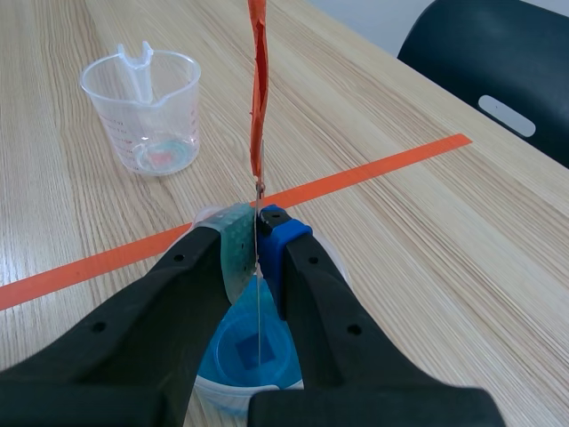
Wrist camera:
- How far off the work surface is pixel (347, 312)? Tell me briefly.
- It's 6.5 inches up.
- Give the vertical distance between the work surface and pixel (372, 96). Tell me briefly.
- It's 0.0 inches up.
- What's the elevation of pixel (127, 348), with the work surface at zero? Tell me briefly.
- Its height is 6.5 inches.
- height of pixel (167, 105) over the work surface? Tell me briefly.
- Its height is 3.1 inches.
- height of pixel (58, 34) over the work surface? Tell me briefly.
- Its height is 0.0 inches.
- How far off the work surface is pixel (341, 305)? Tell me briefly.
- Its height is 6.4 inches.
